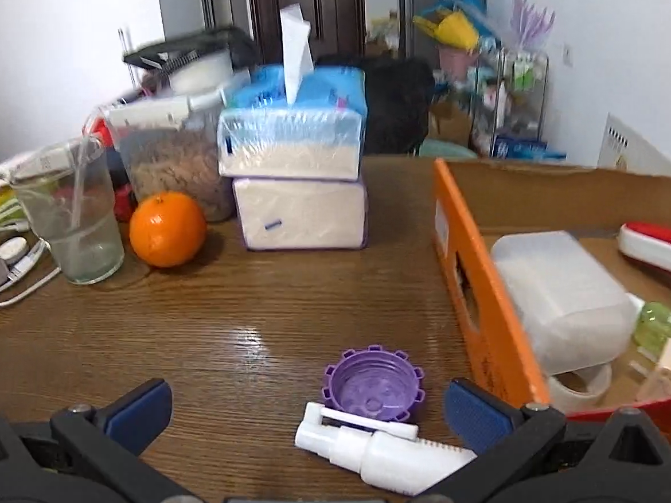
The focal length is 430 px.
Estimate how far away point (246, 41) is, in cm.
33.1
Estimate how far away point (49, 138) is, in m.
2.573
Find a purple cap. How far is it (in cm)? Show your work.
Position in the image: (376, 384)
Edges: (325, 369), (424, 394)
Span in pixels = sqrt((424 - 325)^2 + (394 - 369)^2) = 102 px
True span: about 5.6 cm
Distance from the camera = focal length * true span / span in pixels = 430 * 5.6 / 102 = 23.6 cm
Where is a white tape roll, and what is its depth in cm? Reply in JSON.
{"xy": [590, 384], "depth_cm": 20.3}
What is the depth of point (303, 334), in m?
0.281
